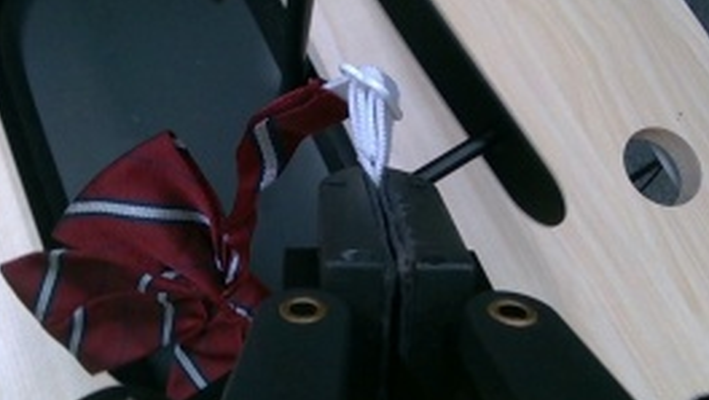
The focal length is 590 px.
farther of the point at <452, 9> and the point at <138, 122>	point at <452, 9>
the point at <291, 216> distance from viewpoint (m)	0.31
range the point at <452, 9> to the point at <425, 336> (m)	0.33
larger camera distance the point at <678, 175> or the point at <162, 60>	point at <678, 175>
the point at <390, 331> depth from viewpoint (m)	0.08
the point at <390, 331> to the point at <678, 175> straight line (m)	0.36
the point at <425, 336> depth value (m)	0.08
